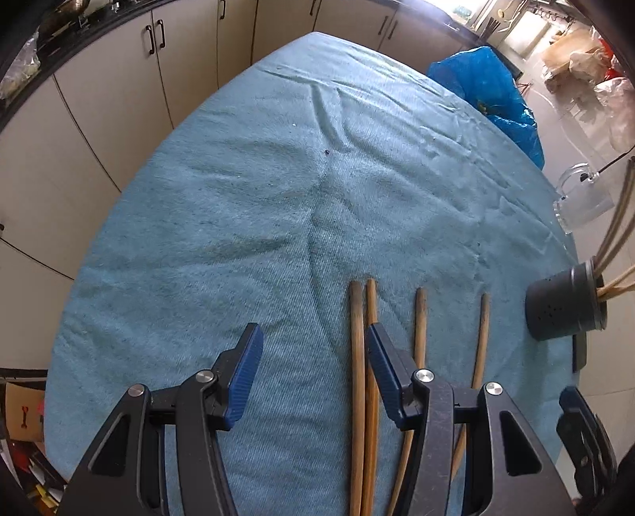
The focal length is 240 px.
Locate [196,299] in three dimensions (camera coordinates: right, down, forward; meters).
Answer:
(-0.072, 0.020, 0.134)

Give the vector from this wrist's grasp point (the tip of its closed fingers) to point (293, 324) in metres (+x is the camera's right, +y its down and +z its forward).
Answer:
(-0.013, 0.001, 0.014)

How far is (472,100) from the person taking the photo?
0.49 m

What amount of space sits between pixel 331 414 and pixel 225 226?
0.14m

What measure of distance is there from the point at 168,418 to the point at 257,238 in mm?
118

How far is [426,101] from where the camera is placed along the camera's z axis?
277 mm

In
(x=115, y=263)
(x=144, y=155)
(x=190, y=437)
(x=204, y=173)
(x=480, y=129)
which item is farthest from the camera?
(x=144, y=155)

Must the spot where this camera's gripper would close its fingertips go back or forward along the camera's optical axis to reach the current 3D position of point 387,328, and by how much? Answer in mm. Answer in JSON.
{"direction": "forward", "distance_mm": 26}

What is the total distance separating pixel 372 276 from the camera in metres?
0.17

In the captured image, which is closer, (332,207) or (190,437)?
(190,437)

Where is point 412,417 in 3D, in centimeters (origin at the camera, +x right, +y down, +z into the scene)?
(3.1, 4.9, 6.3)

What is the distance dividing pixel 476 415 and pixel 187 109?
1333mm

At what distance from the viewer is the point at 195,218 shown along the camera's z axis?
14.8cm

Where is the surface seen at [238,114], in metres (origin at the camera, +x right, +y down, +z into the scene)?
(-0.071, -0.139, 0.185)

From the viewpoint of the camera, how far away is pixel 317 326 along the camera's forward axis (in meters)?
0.15

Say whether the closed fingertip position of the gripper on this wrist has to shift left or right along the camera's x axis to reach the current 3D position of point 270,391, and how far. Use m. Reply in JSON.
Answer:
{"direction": "left", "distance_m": 0.026}

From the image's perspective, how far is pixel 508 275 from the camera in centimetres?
20.5

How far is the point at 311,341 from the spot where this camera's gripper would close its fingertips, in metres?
0.02

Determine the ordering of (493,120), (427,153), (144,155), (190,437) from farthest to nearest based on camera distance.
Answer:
(144,155)
(493,120)
(427,153)
(190,437)

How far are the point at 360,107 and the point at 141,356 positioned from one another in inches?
11.85

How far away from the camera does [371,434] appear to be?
0.13 m

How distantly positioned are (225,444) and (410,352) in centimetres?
13.7

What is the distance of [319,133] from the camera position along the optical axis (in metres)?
0.20

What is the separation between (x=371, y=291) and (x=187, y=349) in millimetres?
122

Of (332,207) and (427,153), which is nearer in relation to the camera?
(332,207)

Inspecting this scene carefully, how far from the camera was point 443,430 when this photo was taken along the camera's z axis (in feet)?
0.16

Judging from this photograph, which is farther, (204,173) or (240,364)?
(204,173)
